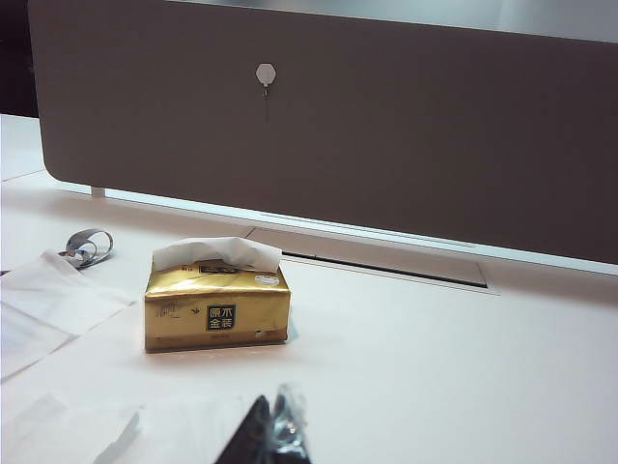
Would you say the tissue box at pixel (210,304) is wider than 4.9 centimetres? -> yes
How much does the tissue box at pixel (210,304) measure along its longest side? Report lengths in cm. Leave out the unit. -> 13.2
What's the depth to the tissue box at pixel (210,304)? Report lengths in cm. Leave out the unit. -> 40.9
